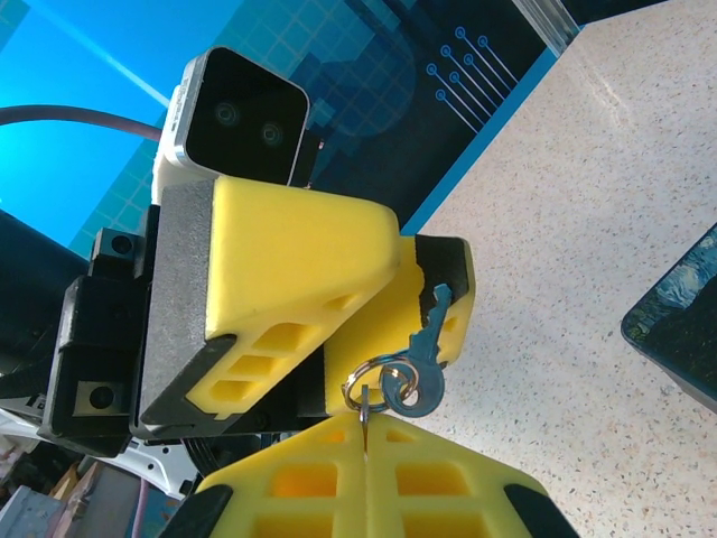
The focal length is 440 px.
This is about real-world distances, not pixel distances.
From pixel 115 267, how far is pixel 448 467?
0.377 ft

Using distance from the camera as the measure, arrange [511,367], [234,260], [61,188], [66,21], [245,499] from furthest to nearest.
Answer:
[61,188] > [66,21] > [511,367] > [234,260] > [245,499]

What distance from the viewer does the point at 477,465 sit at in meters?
0.068

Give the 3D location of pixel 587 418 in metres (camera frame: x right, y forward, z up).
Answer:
(0.170, 0.325, -0.108)

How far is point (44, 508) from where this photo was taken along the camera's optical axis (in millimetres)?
675

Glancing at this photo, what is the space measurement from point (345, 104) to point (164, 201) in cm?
64.3

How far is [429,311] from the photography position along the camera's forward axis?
0.344 feet

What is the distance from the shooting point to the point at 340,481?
0.212 feet

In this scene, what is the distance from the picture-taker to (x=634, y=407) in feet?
0.996

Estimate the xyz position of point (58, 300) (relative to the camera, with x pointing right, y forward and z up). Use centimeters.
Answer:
(-11.8, 17.0, -1.1)

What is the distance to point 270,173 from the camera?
16.4 cm

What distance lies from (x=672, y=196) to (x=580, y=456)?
23.7 centimetres

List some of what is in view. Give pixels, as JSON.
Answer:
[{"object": "key ring", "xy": [375, 379]}]

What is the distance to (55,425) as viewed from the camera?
0.113 metres

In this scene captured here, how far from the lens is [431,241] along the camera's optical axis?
0.363 feet

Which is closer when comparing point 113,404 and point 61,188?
point 113,404

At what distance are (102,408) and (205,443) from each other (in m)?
0.352
